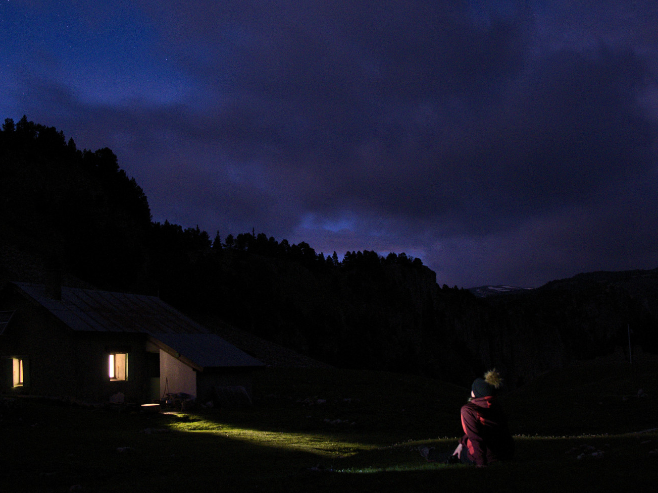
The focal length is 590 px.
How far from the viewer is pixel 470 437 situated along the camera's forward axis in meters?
11.4

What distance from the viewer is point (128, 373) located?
119 feet

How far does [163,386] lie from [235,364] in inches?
183

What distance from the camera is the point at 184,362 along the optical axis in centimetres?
3599

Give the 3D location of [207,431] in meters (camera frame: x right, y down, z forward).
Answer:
(-5.36, 8.14, 25.93)

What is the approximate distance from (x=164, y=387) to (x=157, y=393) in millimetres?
989

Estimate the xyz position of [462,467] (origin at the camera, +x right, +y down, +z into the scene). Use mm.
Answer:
(2401, 3987, 10811)

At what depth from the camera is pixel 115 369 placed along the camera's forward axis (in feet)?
118

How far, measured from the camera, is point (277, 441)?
23.4 meters

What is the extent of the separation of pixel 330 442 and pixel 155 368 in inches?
709

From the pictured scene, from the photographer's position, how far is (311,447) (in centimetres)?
2200

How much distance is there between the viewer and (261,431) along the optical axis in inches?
1069

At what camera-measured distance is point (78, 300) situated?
123ft

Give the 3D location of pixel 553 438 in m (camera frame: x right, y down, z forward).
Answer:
(6.50, 5.59, 17.52)

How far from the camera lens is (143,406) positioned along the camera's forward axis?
32004 millimetres

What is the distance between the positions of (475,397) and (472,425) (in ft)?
1.68
